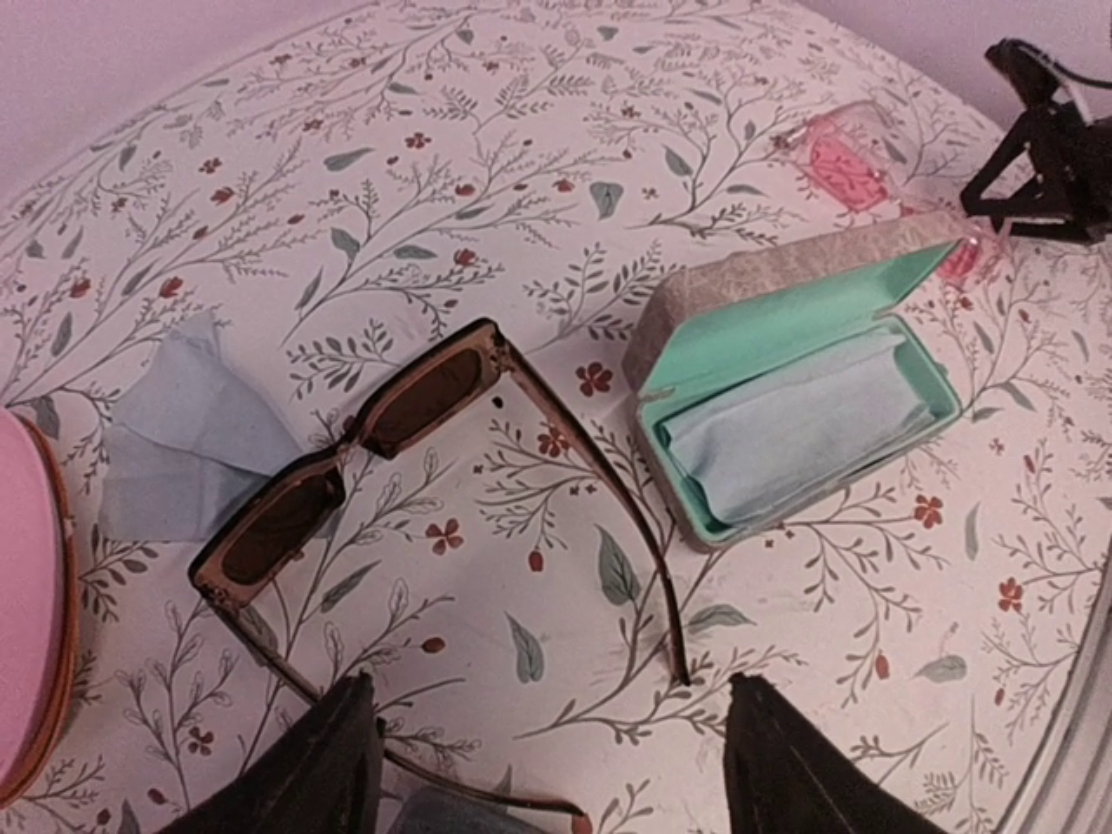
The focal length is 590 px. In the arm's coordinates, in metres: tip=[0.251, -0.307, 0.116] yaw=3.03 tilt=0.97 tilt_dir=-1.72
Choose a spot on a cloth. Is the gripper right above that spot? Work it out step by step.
Cloth: pixel (195, 442)
Spot straight below the gripper: (533, 714)
Offset right in the image ≈ -0.141 m
Offset up in the image ≈ 0.093 m
Image right, in the arm's axes = (cos(yaw), sin(yaw)) = (cos(3.03), sin(3.03)) = (-0.994, 0.111)
Image up, in the arm's axes = (-sin(yaw), cos(yaw)) = (-0.111, -0.994)
Move = offset right × image right + offset up × image up = -0.141 × (-0.994, 0.111) + 0.093 × (-0.111, -0.994) = (0.130, -0.108) m
Target = tip + move = (0.251, -0.307) + (0.130, -0.108) = (0.381, -0.415) m
Distance to move = √(0.130² + (-0.108)²) = 0.169 m
Lined up (within 0.02 m)? 0.169 ≥ 0.02, so no
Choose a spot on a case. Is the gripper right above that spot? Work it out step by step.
Case: pixel (723, 322)
Spot straight below the gripper: (533, 714)
Offset right in the image ≈ 0.059 m
Offset up in the image ≈ 0.118 m
Image right, in the arm's axes = (cos(yaw), sin(yaw)) = (cos(3.03), sin(3.03)) = (-0.994, 0.111)
Image up, in the arm's axes = (-sin(yaw), cos(yaw)) = (-0.111, -0.994)
Move = offset right × image right + offset up × image up = 0.059 × (-0.994, 0.111) + 0.118 × (-0.111, -0.994) = (-0.072, -0.111) m
Target = tip + move = (0.251, -0.307) + (-0.072, -0.111) = (0.179, -0.418) m
Distance to move = √((-0.072)² + (-0.111)²) = 0.132 m
Lined up (within 0.02 m)? 0.132 ≥ 0.02, so no
